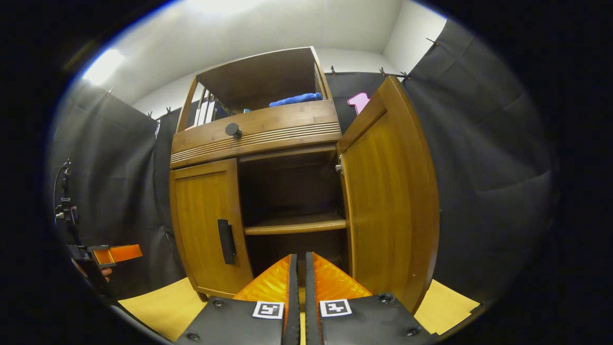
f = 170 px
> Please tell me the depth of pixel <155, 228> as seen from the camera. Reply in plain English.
75 cm from the camera.
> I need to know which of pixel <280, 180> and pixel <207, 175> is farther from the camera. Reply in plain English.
The farther one is pixel <280, 180>.
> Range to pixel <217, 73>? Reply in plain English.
The camera is 67 cm from pixel <217, 73>.
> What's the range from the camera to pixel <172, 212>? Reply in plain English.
42 cm.
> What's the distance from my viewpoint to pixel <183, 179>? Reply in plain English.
Its depth is about 45 cm.
